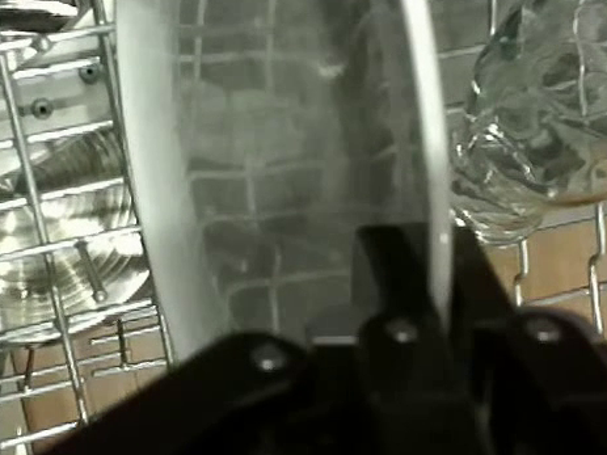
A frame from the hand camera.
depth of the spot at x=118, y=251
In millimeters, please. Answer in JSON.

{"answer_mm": 427}

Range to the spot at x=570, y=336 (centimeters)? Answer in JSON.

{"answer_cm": 13.1}

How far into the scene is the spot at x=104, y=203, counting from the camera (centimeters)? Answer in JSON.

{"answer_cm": 42.3}

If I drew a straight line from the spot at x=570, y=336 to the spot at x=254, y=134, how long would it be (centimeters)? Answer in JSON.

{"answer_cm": 11.9}

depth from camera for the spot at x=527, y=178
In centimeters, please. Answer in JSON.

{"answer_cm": 36.4}

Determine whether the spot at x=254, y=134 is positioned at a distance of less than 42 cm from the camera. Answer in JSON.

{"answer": true}

